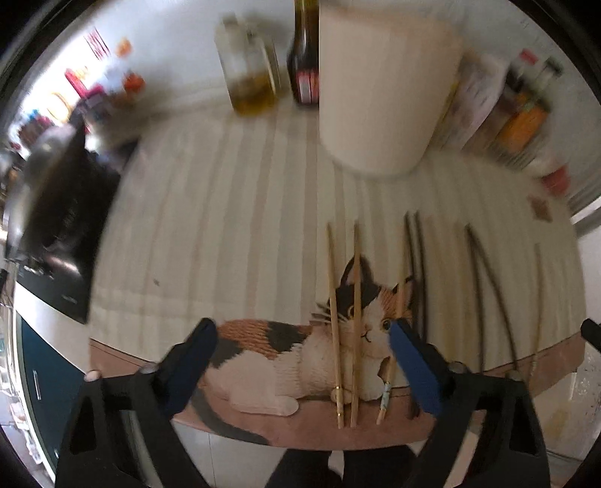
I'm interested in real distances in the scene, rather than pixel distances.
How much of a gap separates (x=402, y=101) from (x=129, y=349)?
511mm

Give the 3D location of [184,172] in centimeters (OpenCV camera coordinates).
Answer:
(-21.5, -14.2, 35.6)

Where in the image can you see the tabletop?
(210, 210)

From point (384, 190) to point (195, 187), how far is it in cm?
30.1

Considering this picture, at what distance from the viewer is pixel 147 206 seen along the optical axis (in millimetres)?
342

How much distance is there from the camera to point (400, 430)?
0.677ft

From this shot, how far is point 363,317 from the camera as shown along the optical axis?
10.23 inches

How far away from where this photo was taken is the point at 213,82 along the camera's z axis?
383mm

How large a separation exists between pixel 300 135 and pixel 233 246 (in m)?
0.219

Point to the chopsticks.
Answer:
(357, 323)

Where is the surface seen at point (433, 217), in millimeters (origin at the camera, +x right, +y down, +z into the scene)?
(192, -52, 308)

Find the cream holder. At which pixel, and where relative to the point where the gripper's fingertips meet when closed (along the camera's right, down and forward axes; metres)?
(383, 86), offset (0.083, -0.210, 0.059)

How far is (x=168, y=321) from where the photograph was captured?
0.283 meters

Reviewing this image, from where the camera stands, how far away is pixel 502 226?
29.9 cm

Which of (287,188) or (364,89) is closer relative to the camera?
(364,89)

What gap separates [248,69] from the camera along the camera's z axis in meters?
0.302

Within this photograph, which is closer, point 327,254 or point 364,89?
point 364,89

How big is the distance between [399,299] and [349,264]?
0.076 metres

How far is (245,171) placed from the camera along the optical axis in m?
0.347
